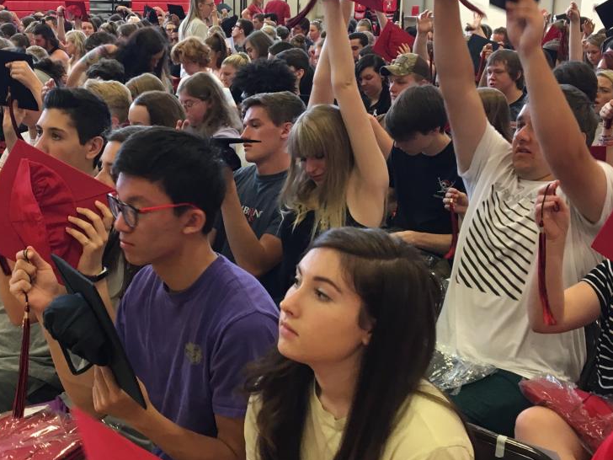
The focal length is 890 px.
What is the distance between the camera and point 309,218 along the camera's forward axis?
311 cm

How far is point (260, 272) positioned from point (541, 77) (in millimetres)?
1242

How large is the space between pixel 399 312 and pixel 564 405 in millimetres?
867

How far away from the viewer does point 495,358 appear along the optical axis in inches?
102

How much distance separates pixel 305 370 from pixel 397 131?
217cm

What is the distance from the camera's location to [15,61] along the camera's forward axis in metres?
4.02

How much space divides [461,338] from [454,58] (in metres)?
0.84

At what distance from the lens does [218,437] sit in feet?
6.44

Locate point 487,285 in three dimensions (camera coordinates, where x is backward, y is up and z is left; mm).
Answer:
(-2658, -163, -527)

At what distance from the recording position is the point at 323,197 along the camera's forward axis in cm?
312

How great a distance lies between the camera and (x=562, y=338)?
2552 mm

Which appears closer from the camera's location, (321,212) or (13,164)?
(13,164)

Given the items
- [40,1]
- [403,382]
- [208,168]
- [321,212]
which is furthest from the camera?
[40,1]

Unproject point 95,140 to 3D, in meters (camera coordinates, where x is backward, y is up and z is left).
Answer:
(-3.03, 0.31, 0.73)

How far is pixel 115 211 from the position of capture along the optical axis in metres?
2.09

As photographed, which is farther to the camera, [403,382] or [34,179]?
[34,179]

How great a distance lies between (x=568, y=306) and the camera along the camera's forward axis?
2.35m

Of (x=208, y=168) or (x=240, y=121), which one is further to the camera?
(x=240, y=121)

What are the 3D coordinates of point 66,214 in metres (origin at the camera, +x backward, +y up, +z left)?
(-2.19, 0.04, 0.60)

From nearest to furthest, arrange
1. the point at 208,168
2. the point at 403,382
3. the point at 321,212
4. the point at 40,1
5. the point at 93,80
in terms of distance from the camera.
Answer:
1. the point at 403,382
2. the point at 208,168
3. the point at 321,212
4. the point at 93,80
5. the point at 40,1

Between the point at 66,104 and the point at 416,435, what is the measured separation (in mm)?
1911

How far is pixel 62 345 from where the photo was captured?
169 centimetres

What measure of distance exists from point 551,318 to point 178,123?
181 cm
